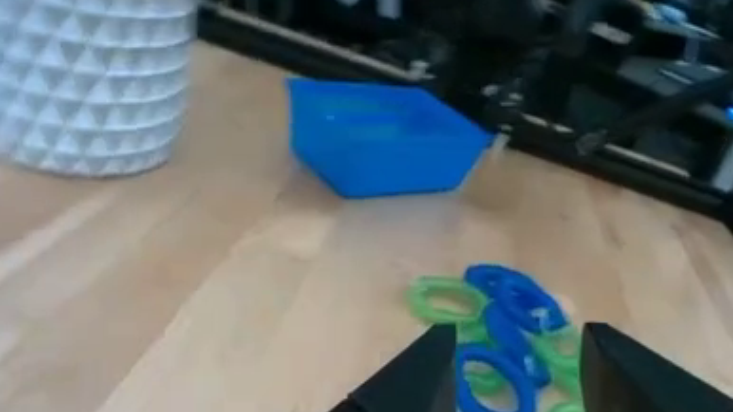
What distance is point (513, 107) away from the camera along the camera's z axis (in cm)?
74.1

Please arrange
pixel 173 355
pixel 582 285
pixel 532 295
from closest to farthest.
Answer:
pixel 173 355 < pixel 532 295 < pixel 582 285

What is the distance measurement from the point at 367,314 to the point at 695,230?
0.479 meters

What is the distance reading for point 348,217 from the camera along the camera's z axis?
472 millimetres

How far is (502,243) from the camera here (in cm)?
50.2

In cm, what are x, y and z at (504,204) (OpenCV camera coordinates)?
(13.2, -0.2, 57.6)

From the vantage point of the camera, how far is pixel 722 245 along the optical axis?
2.119 feet

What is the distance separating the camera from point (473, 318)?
0.385 meters

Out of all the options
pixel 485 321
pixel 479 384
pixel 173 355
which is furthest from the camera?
pixel 485 321

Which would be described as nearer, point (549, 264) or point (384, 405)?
point (384, 405)

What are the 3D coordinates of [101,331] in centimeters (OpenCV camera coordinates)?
(-12.5, 6.0, 30.8)

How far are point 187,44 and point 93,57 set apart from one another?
67 millimetres

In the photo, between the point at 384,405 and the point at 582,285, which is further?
the point at 582,285

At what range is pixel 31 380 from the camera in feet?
0.899

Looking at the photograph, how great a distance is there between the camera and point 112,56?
1.294 feet

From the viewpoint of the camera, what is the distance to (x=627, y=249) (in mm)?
566

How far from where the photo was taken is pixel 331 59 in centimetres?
76.9

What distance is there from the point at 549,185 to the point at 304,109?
0.295 meters

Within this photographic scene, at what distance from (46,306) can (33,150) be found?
13.9 cm

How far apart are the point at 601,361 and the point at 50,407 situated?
250 mm

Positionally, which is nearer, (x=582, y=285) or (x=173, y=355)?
(x=173, y=355)

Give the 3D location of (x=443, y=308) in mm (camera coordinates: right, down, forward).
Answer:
(51, 67, 396)

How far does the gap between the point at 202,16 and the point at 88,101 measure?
398mm
